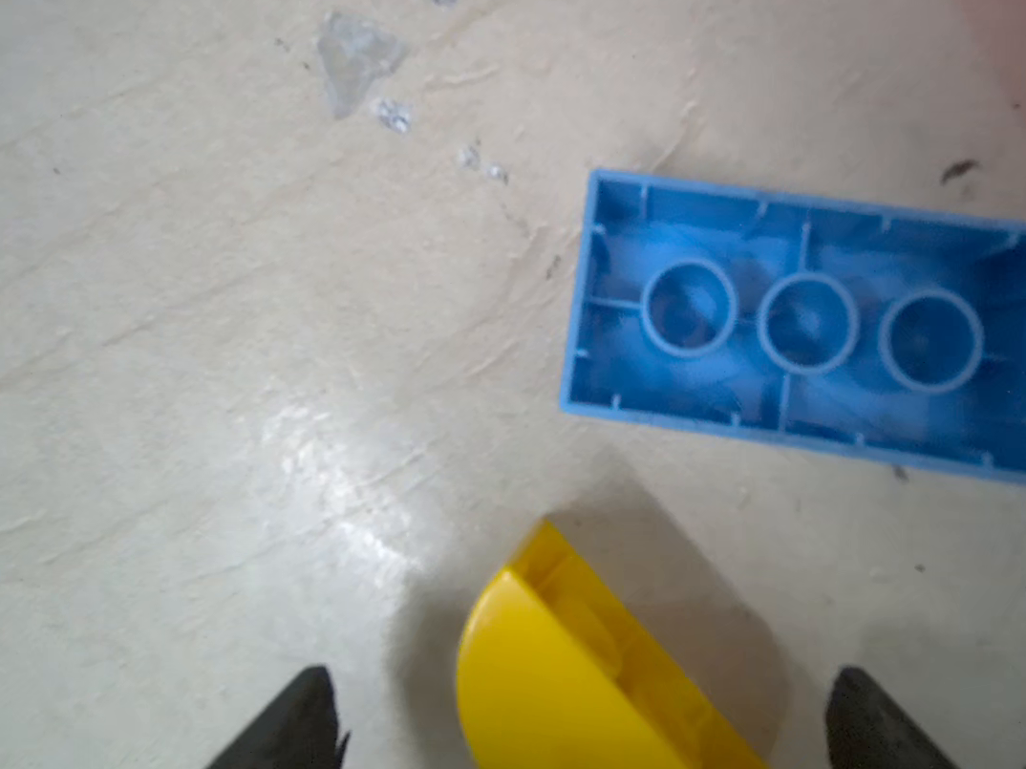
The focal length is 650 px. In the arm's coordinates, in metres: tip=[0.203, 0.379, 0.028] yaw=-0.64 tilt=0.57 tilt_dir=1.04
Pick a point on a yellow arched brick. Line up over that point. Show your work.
Yellow arched brick: at (619, 763)
Going straight down, the gripper lands at: (586, 727)
Error right in the image ~ 0.005 m
Error up in the image ~ 0.002 m
Image right, in the arm's axes = (cos(yaw), sin(yaw)) = (cos(-0.64), sin(-0.64)) = (0.802, -0.597)
Image up, in the arm's axes = (-sin(yaw), cos(yaw)) = (0.597, 0.802)
Move = error right * image right + error up * image up = 0.005 * (0.802, -0.597) + 0.002 * (0.597, 0.802) = (0.005, -0.001) m
Goal = tip + move = (0.203, 0.379) + (0.005, -0.001) = (0.208, 0.378) m
Length of the move = sqrt(0.005**2 + (-0.001)**2) = 0.005 m
Lined up to begin with (within 0.02 m)? 0.005 < 0.02, so yes
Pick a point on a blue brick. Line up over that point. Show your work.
Blue brick: at (819, 326)
Going straight down, the gripper lands at: (586, 727)
Error right in the image ~ 0.035 m
Error up in the image ~ 0.056 m
Image right, in the arm's axes = (cos(yaw), sin(yaw)) = (cos(-0.64), sin(-0.64)) = (0.802, -0.597)
Image up, in the arm's axes = (-sin(yaw), cos(yaw)) = (0.597, 0.802)
Move = error right * image right + error up * image up = 0.035 * (0.802, -0.597) + 0.056 * (0.597, 0.802) = (0.062, 0.024) m
Goal = tip + move = (0.203, 0.379) + (0.062, 0.024) = (0.265, 0.403) m
Length of the move = sqrt(0.062**2 + 0.024**2) = 0.066 m
Lined up to begin with (within 0.02 m)? 0.066 >= 0.02, so no
